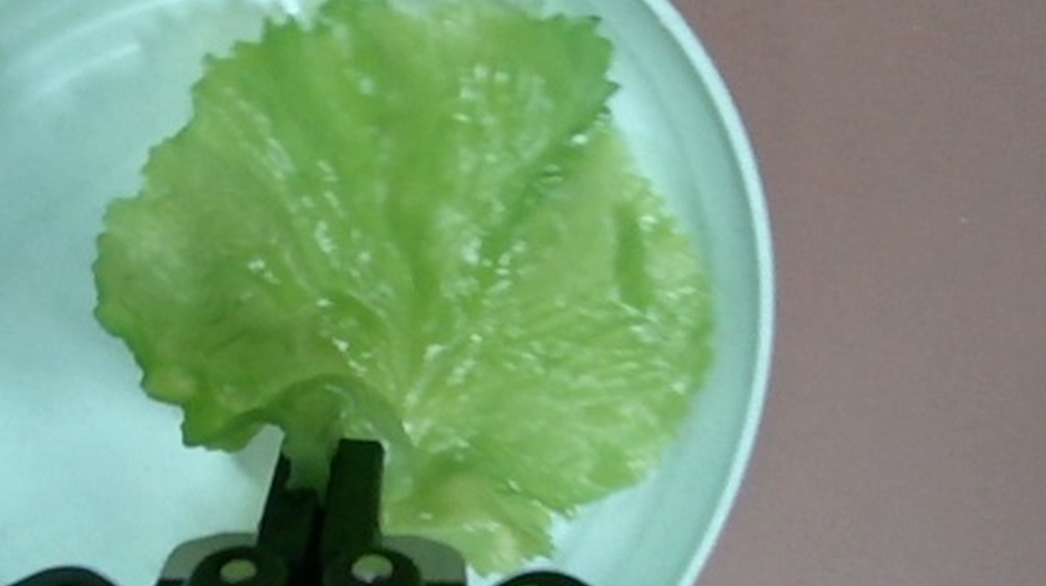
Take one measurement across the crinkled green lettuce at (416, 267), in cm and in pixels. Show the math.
Real size: about 7.9 cm
Edge pixels: (342, 436), (532, 7)
Size in the image = sqrt((532 - 342)^2 + (436 - 7)^2) = 469 px
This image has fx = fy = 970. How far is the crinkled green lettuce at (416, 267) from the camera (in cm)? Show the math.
Distance = focal length * real size / size in the image = 970 * 7.9 / 469 = 16.3 cm
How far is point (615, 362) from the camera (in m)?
0.178
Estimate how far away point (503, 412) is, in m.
0.170
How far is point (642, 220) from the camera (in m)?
0.179
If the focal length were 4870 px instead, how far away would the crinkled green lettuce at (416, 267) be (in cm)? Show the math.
Distance = focal length * real size / size in the image = 4870 * 7.9 / 469 = 82.0 cm
